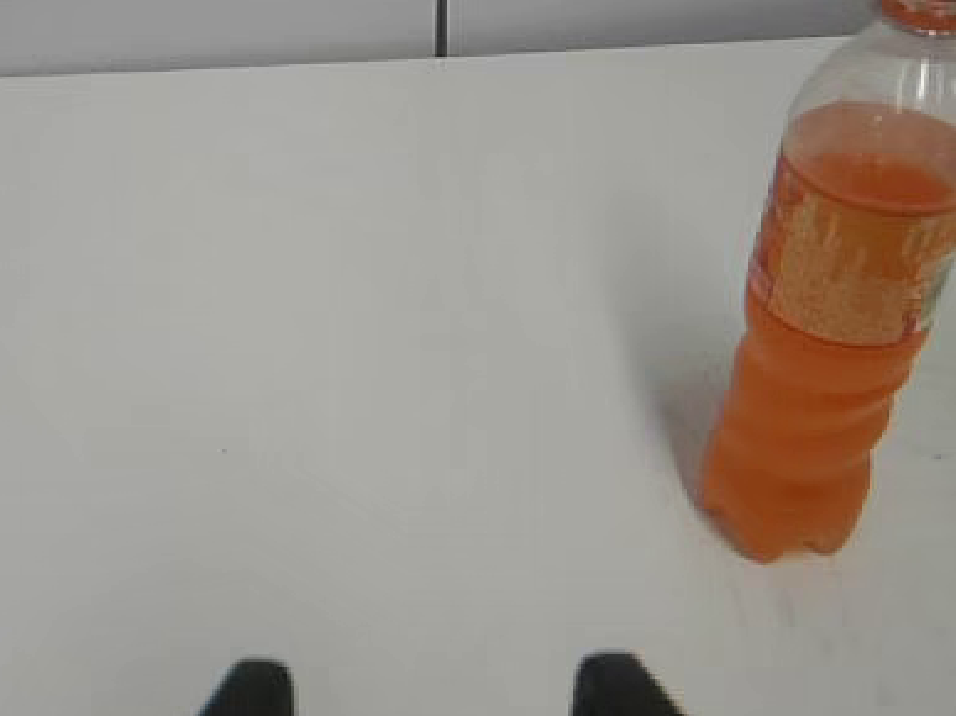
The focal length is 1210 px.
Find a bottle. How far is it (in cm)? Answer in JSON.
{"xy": [888, 144], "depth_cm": 35.1}
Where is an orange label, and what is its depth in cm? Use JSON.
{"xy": [843, 270], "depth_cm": 37.2}
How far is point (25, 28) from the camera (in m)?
0.72
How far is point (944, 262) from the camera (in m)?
0.38
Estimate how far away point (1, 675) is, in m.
0.42
